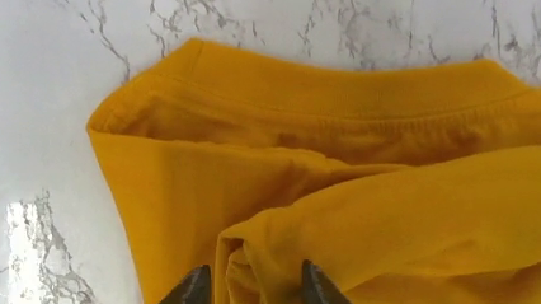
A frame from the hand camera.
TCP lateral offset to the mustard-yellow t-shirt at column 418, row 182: Right by 0.055 m.
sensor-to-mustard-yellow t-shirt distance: 0.168 m.
